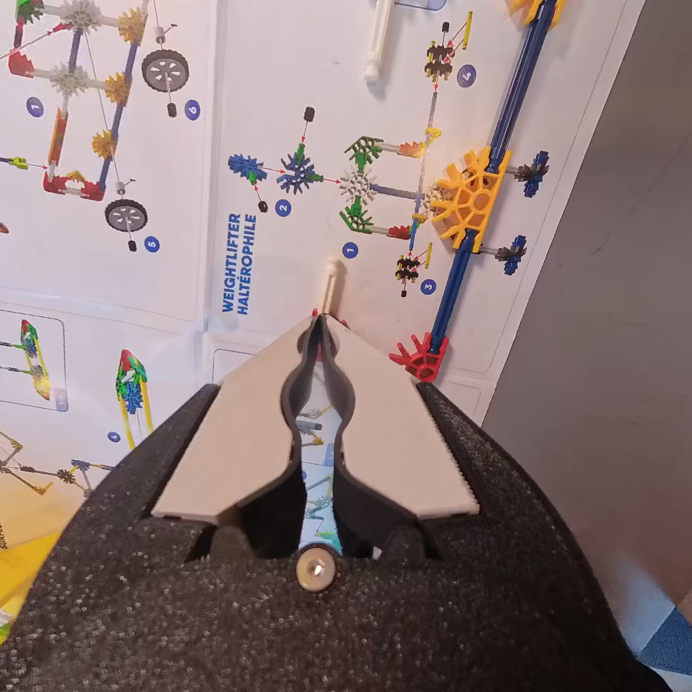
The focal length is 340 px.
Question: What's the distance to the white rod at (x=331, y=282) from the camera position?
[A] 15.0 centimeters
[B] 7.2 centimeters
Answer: A

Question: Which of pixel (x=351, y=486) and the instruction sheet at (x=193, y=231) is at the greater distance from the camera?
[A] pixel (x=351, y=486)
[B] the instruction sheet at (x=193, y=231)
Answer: B

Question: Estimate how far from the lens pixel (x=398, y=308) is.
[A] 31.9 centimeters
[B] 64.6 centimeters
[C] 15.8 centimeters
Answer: C

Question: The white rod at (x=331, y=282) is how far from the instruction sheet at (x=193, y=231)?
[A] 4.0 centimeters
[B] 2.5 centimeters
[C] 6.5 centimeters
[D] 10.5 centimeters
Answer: C

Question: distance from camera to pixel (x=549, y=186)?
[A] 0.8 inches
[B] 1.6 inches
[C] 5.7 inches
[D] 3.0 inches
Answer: C

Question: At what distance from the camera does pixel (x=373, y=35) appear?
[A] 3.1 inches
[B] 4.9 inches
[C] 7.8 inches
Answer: B

